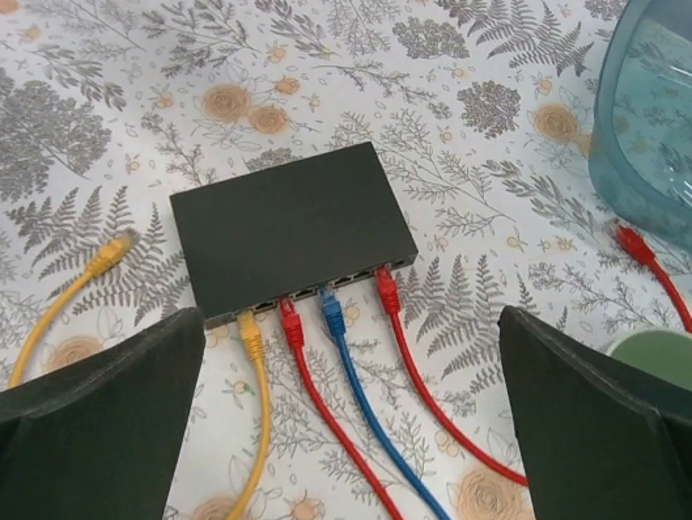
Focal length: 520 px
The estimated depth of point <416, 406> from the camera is 14 in.
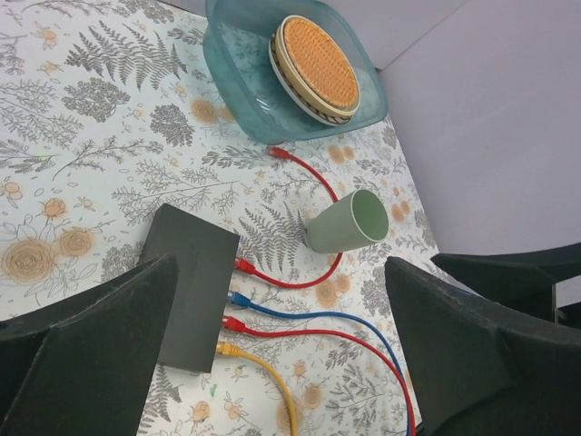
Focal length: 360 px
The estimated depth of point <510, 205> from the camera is 28 in.
